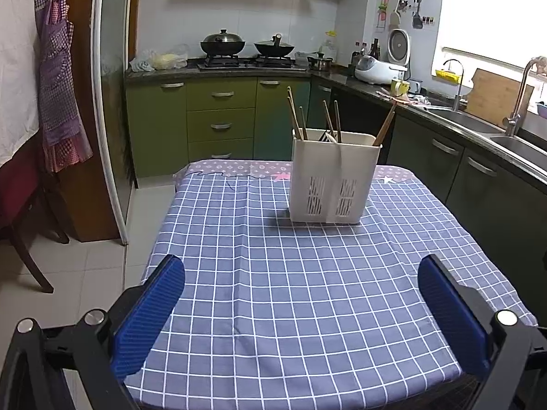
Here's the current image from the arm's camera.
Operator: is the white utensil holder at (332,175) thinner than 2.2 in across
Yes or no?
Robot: no
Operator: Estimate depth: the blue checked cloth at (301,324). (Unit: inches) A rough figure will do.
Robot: Depth: 13 in.
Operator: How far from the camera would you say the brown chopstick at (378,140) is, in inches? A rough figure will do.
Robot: It's roughly 18 in from the lens.
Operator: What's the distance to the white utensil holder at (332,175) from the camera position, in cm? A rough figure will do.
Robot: Approximately 47 cm.
